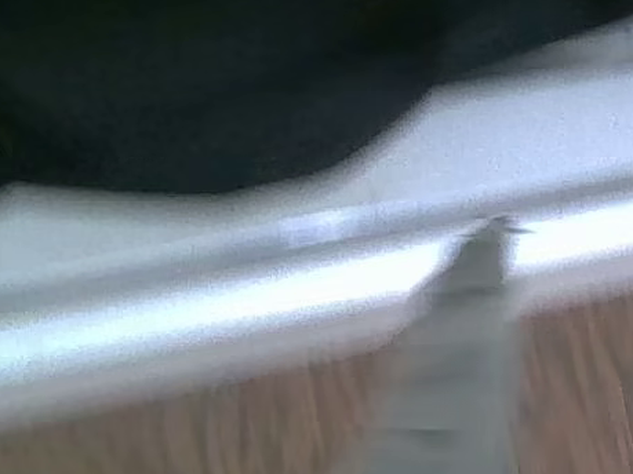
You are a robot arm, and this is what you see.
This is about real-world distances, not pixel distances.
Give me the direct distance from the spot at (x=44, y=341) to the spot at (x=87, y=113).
12 centimeters.
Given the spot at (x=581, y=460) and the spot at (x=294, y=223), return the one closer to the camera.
The spot at (x=294, y=223).
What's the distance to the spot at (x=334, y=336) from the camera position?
34 centimeters.
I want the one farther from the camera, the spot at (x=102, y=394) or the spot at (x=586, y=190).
The spot at (x=102, y=394).
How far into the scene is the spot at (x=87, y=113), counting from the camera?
17 centimeters.
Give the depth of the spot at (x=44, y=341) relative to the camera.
27 centimeters.
